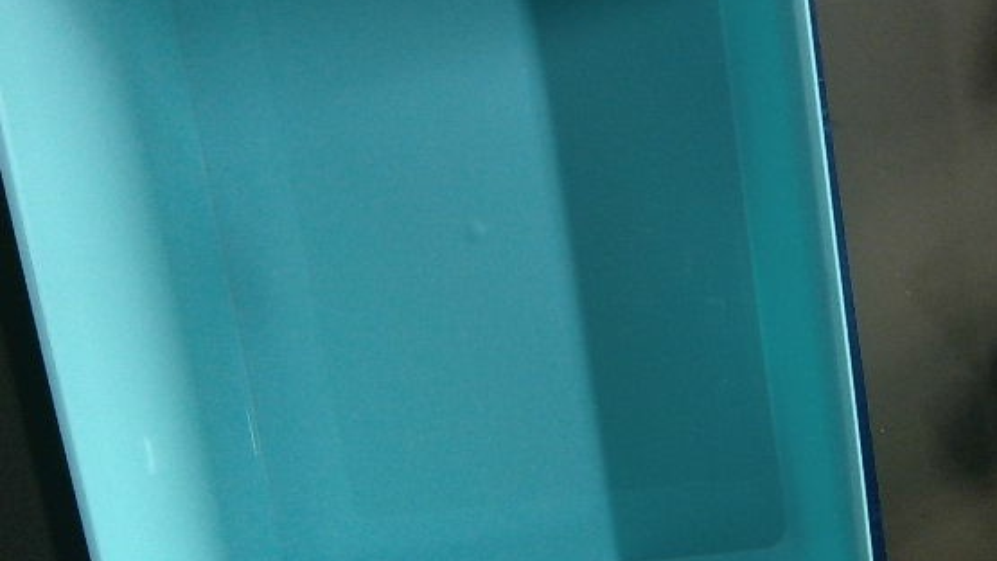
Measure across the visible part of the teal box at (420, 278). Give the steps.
Real span ≈ 24.2 cm
Opposite edges: (27, 278), (841, 278)
Span in pixels = 841 - 27 = 814 px
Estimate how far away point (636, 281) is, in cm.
34.3
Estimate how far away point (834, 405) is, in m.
0.25
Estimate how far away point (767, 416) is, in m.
0.35
